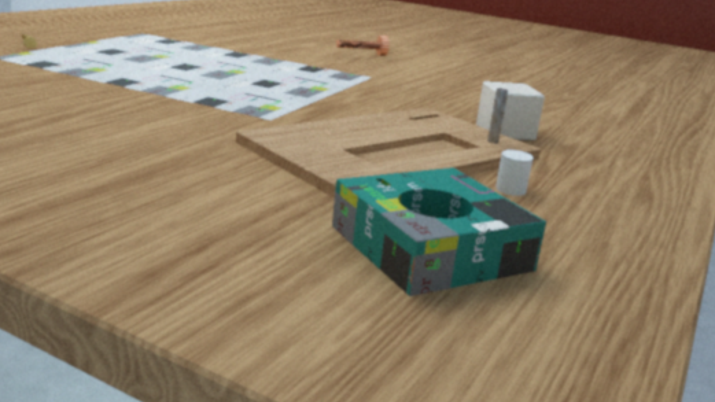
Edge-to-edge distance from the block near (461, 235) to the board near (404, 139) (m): 0.027
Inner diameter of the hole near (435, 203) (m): 0.038
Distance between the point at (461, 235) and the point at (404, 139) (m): 0.205
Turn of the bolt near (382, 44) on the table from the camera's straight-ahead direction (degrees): 71
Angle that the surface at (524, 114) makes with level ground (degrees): 90
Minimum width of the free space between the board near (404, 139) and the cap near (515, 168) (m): 0.023
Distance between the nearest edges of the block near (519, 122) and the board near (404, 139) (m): 0.005
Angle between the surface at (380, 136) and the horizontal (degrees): 2
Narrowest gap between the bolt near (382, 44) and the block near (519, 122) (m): 0.277
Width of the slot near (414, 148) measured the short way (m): 0.037
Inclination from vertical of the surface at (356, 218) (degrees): 0
